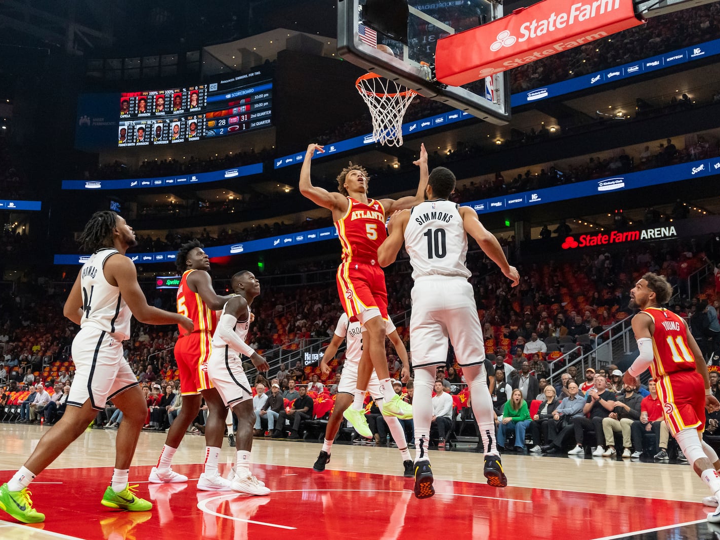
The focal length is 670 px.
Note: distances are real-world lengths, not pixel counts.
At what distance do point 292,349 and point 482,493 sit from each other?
17.6m

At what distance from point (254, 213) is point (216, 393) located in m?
23.8

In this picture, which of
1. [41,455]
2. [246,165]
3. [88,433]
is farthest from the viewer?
[246,165]

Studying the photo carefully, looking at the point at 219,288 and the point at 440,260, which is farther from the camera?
the point at 219,288

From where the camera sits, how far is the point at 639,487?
5837 mm

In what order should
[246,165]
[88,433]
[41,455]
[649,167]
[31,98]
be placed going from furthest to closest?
1. [31,98]
2. [246,165]
3. [649,167]
4. [88,433]
5. [41,455]

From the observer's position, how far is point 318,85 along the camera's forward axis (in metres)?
31.0

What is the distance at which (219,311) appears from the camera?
19.4ft

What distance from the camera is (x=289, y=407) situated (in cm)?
1381

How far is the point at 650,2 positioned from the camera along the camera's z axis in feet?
20.1

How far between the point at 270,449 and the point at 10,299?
87.3 feet

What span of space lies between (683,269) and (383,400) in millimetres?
14269

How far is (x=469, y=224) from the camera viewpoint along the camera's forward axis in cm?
453

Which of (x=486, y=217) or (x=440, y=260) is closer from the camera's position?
(x=440, y=260)

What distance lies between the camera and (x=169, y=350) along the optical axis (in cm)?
2485

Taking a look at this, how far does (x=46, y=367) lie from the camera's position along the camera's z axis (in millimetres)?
25764

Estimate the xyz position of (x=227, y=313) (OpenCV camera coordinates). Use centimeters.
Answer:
(-107, 35, 545)

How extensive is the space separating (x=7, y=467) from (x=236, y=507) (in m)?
3.61

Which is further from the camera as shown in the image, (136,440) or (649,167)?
(649,167)

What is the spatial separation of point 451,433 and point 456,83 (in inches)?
259

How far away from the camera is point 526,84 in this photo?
2156 centimetres

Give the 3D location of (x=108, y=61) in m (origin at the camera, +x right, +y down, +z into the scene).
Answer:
(-12.72, -10.52, 34.14)

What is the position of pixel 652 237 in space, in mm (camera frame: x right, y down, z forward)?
(8006, -886, 18460)
